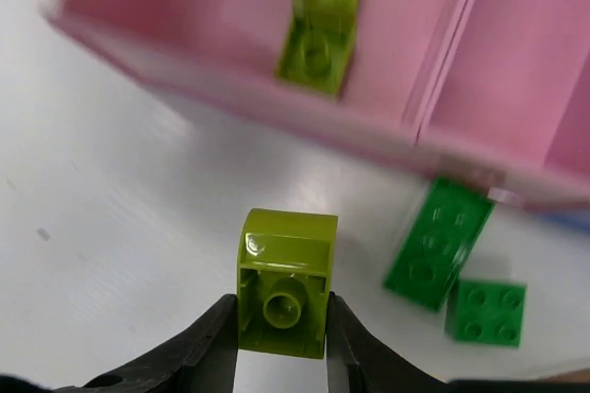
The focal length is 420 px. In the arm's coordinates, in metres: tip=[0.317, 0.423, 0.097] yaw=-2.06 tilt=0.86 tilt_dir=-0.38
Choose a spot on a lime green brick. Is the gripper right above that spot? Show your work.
Lime green brick: pixel (285, 278)
Spot straight below the gripper: (282, 305)
Gap right in the image ~ 0.003 m
Gap up in the image ~ 0.011 m
Image right, in the arm's axes = (cos(yaw), sin(yaw)) = (cos(-2.06), sin(-2.06)) = (-0.470, -0.883)
Image up, in the arm's axes = (-sin(yaw), cos(yaw)) = (0.883, -0.470)
Move = gap right * image right + gap up * image up = 0.003 * (-0.470, -0.883) + 0.011 * (0.883, -0.470) = (0.008, -0.008) m
New position = tip + move = (0.317, 0.423) + (0.008, -0.008) = (0.325, 0.415) m
Distance to move = sqrt(0.008**2 + (-0.008)**2) = 0.011 m
Lined up (within 0.02 m)? 0.011 < 0.02, so yes
